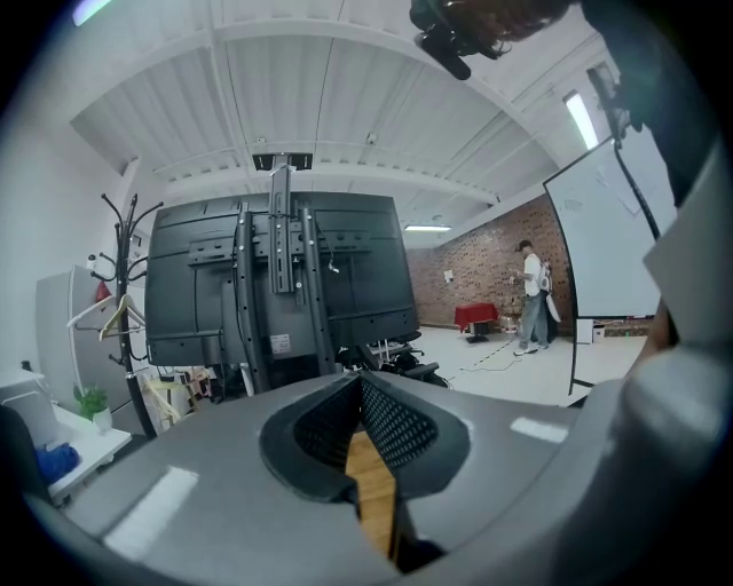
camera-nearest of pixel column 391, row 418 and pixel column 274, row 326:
pixel column 391, row 418
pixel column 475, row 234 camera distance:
135.5in
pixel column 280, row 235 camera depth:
21.2in
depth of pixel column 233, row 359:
18.5in
